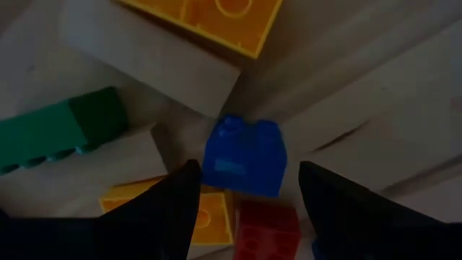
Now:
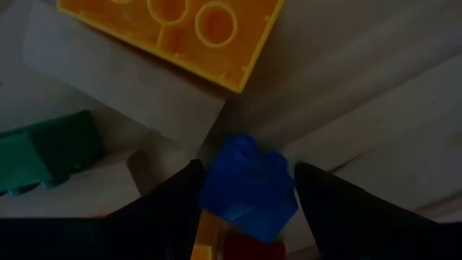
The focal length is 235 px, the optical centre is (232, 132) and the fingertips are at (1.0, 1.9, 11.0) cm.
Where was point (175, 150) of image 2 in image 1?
[193, 122]
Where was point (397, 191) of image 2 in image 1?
[402, 156]
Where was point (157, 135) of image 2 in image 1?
[176, 108]
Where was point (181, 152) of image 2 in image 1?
[199, 123]
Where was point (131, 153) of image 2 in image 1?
[153, 125]
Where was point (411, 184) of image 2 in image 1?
[415, 149]
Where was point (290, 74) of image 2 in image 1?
[300, 46]
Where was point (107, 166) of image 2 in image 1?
[132, 136]
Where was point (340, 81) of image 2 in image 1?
[346, 50]
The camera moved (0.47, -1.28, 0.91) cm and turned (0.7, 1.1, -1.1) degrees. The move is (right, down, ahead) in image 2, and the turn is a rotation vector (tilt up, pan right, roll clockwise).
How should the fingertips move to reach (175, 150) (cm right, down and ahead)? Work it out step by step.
Match in image 1: (193, 122)
Lens distortion: small
Corrected for the turn = (193, 122) rotated by (-0.7, -1.1, 1.1) degrees = (189, 124)
Parallax in y = 124 - 150 = -26 px
Pixels from centre = 124 - 132 = -8 px
Depth = (focal length · move down - pixels from centre · move ahead) / parallax = (235 · (-1.28) - (-8) · 0.91) / (-26) = (-300.8 - (-7.28)) / (-26) = -293.52 / (-26) = 11.3 cm
Right of the camera = (x - centre x) · depth / focal length = (175 - 232) · 11.3 / 235 = -2.7 cm
Down from the camera = (y - centre y) · depth / focal length = (150 - 132) · 11.3 / 235 = 0.9 cm
Offset = (right, down, depth) - fingertips = (-2.7, 0.9, 11.3) - (1.0, 1.9, 11.0) = (-3.7, -1.0, 0.3) cm
Between the fingers? maybe
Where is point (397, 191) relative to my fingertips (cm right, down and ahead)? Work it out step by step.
Match in image 1: (402, 156)
Lens distortion: small
Corrected for the turn = (402, 156) rotated by (-0.7, -1.1, 1.1) degrees = (395, 162)
Parallax in y = 162 - 191 = -29 px
Pixels from centre = 162 - 132 = 30 px
Depth = (focal length · move down - pixels from centre · move ahead) / parallax = (235 · (-1.28) - 30 · 0.91) / (-29) = (-300.8 - 27.3) / (-29) = -328.1 / (-29) = 11.3 cm
Right of the camera ≈ 8.1 cm
Down from the camera ≈ 2.9 cm
Offset = (right, down, depth) - fingertips = (8.1, 2.9, 11.3) - (1.0, 1.9, 11.0) = (7.1, 1.0, 0.3) cm
Between the fingers? no
